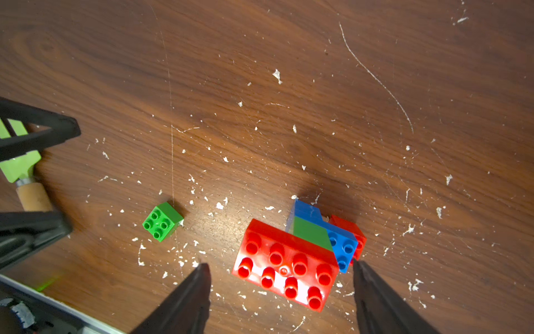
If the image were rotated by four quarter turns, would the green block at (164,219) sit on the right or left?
Left
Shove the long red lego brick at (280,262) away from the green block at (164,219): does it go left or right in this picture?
Right
